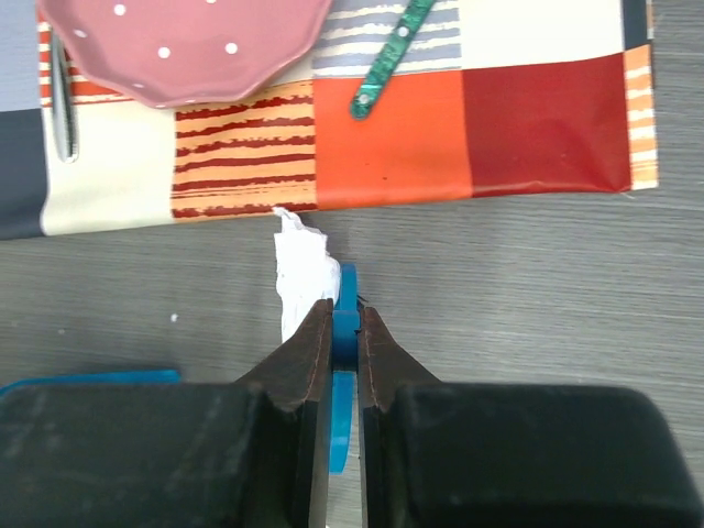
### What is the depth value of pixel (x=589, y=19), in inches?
around 9.8 inches

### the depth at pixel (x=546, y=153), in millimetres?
around 250 millimetres

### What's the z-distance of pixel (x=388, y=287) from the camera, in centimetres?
around 26.7 centimetres

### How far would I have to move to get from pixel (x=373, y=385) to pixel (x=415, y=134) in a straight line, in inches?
around 8.2 inches

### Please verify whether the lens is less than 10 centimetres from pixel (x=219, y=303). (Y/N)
N

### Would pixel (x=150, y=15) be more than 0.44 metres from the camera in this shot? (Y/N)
N

